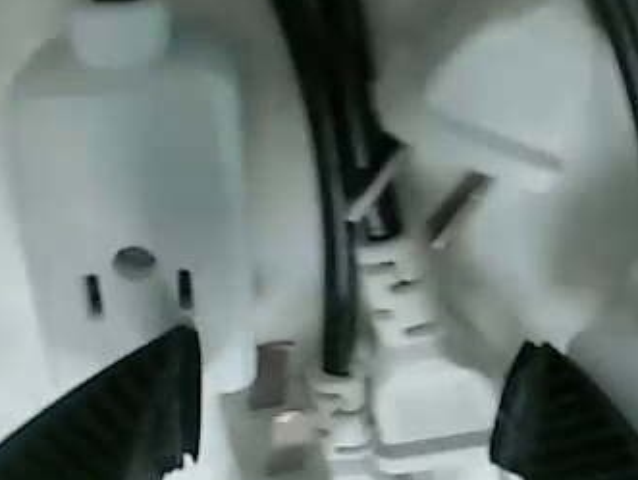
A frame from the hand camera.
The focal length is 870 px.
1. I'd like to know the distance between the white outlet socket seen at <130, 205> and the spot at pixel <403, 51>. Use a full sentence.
A string stretched from the white outlet socket seen at <130, 205> to the spot at pixel <403, 51> would measure 3.9 cm.
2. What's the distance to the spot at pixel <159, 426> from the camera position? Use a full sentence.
Looking through the camera, the spot at pixel <159, 426> is about 11.1 cm away.
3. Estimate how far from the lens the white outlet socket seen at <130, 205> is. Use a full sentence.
The white outlet socket seen at <130, 205> has a depth from the camera of 10.6 cm.
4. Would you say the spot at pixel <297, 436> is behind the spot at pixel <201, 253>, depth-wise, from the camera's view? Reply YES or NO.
YES
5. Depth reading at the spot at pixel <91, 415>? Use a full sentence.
The spot at pixel <91, 415> sits 10.7 cm from the camera.
